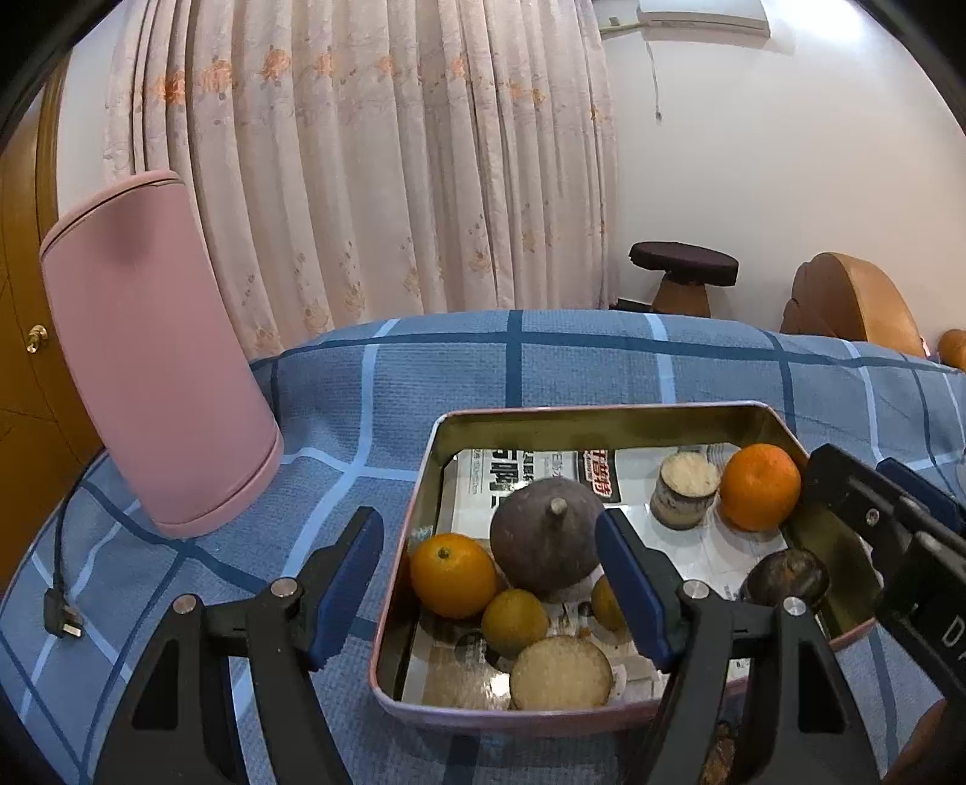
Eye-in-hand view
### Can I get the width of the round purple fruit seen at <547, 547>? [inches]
1.9 inches

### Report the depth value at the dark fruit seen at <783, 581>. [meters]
0.108 meters

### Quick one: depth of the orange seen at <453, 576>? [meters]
0.129 meters

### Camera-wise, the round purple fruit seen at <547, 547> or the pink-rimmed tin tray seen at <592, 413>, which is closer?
the round purple fruit

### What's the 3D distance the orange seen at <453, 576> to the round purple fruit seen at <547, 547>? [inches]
1.4 inches

